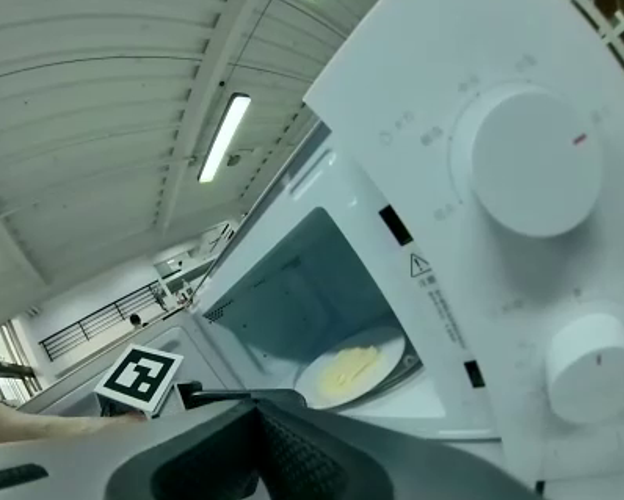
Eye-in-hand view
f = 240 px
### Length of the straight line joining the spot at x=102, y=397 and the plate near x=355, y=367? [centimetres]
About 26.5 centimeters.

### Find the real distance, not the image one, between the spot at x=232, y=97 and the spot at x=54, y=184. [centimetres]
About 180.2 centimeters.

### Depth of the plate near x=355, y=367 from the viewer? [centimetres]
About 26.0 centimeters.

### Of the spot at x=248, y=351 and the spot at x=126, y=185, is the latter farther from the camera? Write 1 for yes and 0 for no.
1

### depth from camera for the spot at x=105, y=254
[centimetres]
About 250.0 centimeters.

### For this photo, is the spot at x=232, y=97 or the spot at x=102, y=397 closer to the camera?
The spot at x=102, y=397.

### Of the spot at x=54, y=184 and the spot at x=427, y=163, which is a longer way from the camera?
The spot at x=54, y=184.

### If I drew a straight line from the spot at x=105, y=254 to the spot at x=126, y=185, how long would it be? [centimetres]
About 119.0 centimeters.

